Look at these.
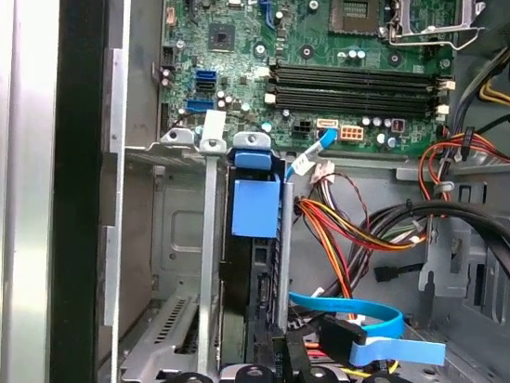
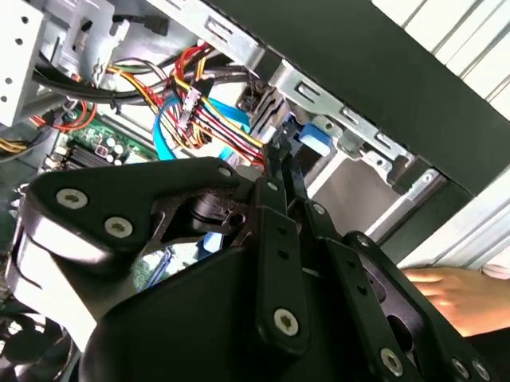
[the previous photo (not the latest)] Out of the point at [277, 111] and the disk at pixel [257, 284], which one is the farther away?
point at [277, 111]
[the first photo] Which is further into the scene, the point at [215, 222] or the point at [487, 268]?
point at [487, 268]
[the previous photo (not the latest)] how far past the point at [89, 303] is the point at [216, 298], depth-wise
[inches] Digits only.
1.0
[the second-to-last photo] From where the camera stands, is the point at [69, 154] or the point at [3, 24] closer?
point at [69, 154]
